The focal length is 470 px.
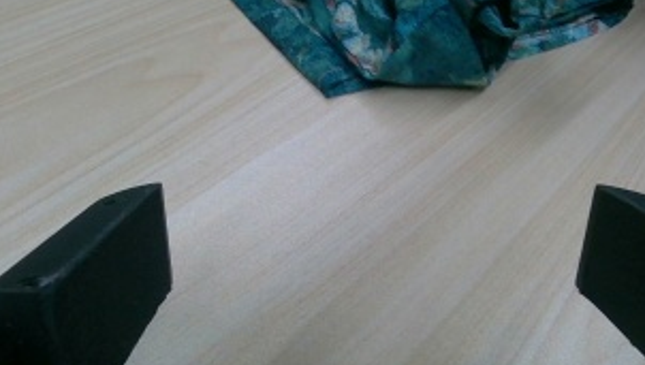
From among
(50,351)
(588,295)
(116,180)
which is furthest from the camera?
(116,180)

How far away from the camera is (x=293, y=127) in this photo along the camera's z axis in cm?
17.7

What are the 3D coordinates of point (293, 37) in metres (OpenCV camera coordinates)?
(-0.013, -0.064, 0.204)

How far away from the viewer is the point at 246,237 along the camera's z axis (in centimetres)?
15.0

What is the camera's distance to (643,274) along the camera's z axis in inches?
3.09

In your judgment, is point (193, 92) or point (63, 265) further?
point (193, 92)

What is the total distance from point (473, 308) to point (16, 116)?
0.570ft

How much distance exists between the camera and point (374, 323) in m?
0.136

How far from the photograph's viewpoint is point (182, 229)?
0.494ft

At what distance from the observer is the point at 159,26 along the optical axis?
207 mm

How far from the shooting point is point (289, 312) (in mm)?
137

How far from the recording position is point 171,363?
12.7cm

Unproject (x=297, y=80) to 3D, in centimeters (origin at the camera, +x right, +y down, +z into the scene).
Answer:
(-1.0, -4.2, 19.2)

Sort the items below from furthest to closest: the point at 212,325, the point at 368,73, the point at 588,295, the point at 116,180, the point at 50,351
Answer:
1. the point at 368,73
2. the point at 116,180
3. the point at 212,325
4. the point at 588,295
5. the point at 50,351

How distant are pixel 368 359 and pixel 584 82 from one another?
15.7 centimetres

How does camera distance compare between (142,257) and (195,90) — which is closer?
(142,257)

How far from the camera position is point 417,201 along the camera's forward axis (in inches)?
6.33

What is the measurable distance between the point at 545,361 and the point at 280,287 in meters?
0.079

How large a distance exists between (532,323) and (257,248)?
3.41 inches

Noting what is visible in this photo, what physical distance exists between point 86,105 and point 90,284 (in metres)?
0.131

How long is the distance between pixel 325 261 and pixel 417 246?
0.100 feet

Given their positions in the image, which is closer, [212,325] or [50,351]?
[50,351]

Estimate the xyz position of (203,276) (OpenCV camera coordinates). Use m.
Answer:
(-0.036, 0.028, 0.142)
